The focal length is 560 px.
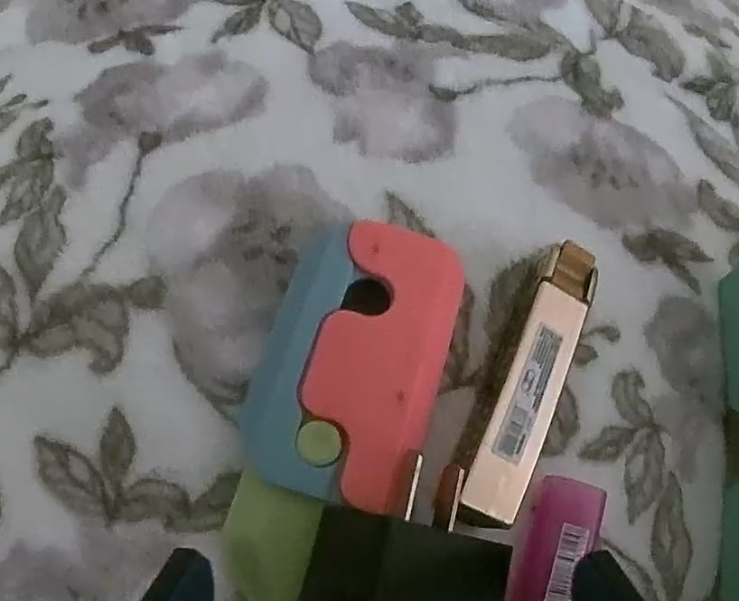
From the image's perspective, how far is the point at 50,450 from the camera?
12.7 cm

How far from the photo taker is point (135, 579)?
11.7 centimetres

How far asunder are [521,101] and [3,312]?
0.624ft

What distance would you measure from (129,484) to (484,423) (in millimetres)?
91

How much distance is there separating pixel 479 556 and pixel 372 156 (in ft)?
0.41

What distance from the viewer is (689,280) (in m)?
0.18

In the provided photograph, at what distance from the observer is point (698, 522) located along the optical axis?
0.465 ft

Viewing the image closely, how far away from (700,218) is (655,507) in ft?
0.38

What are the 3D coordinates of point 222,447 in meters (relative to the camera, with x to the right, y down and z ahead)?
(-0.038, 0.036, 0.134)

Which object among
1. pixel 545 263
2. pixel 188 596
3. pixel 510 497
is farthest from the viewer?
pixel 545 263

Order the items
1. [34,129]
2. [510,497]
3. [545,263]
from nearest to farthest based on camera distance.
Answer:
[510,497]
[545,263]
[34,129]

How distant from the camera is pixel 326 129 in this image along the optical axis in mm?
179

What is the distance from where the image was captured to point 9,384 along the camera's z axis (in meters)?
0.13

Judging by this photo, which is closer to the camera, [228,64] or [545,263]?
[545,263]

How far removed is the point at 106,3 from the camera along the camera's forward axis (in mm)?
191

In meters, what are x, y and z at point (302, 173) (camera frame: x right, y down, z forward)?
(-0.021, -0.040, 0.170)

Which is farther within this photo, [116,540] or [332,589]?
[116,540]

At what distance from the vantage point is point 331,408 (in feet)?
0.40

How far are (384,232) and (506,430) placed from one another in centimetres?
5.7

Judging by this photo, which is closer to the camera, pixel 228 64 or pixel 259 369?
pixel 259 369

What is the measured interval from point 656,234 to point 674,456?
0.263 feet

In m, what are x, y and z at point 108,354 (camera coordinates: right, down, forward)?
(-0.071, 0.012, 0.139)

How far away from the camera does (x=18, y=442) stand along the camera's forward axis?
126 mm
